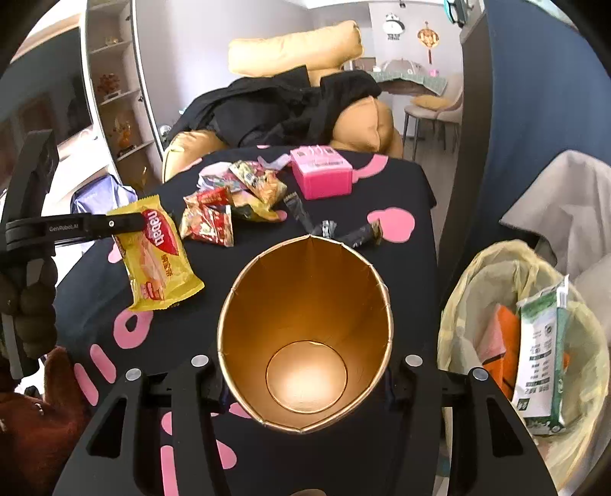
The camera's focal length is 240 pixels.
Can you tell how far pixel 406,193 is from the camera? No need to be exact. roughly 34 centimeters
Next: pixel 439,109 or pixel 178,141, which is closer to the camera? pixel 178,141
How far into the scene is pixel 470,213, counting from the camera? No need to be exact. roughly 42 centimeters
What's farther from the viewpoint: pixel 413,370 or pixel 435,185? pixel 435,185
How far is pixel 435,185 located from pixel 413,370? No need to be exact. roughly 180 centimeters
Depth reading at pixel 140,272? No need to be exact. roughly 19 centimeters
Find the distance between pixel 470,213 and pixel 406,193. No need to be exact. roughly 22 centimeters
